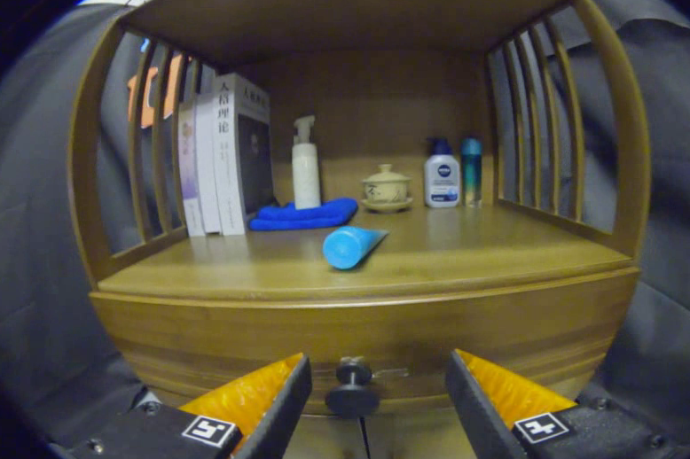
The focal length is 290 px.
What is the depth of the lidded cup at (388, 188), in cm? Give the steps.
Actual size ≈ 7.2 cm
Endpoints: (364, 188), (410, 188)
Apparent size = 410 − 364 = 46 px
Depth = focal length × actual size / apparent size = 290 × 7.2 / 46 = 45.4 cm
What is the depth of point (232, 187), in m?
0.335
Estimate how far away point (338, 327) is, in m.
0.179
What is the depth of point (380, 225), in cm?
36.9
